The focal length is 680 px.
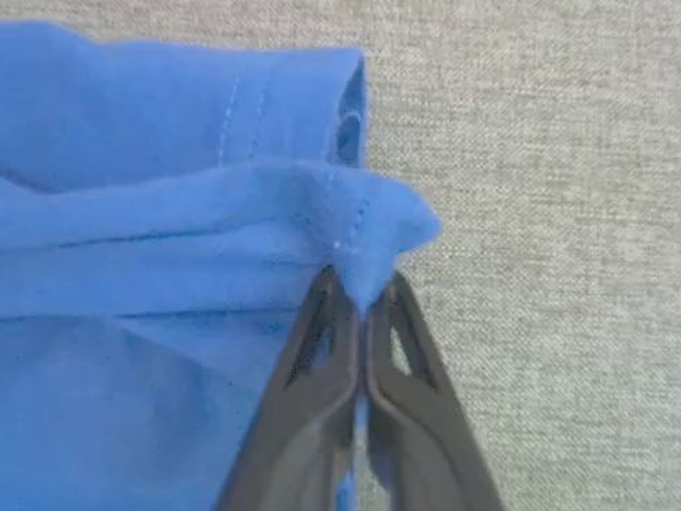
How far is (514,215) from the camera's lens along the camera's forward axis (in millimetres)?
131

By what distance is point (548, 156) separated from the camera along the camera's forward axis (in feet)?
0.432

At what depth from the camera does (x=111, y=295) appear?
0.109 m

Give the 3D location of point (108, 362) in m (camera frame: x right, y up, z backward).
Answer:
(-0.040, -0.018, -0.117)

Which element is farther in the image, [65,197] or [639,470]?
[639,470]

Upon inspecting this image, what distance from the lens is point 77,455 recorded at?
0.119 m

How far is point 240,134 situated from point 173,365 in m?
0.041

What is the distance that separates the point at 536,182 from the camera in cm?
13.2

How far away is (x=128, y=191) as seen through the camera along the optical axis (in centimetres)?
10.2

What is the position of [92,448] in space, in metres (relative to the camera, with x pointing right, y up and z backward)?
(-0.043, -0.033, -0.118)

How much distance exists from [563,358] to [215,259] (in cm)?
7.0

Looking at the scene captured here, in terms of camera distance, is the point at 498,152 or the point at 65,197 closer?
the point at 65,197

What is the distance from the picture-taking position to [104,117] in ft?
0.367

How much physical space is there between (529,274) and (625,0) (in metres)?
0.058

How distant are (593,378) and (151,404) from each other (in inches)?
3.25

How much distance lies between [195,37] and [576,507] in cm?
11.9

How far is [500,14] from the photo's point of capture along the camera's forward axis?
0.434ft

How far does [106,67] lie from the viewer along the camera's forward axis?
11.2cm

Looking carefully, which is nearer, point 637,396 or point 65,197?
point 65,197

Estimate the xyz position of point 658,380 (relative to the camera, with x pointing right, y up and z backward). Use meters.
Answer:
(0.061, -0.024, -0.132)
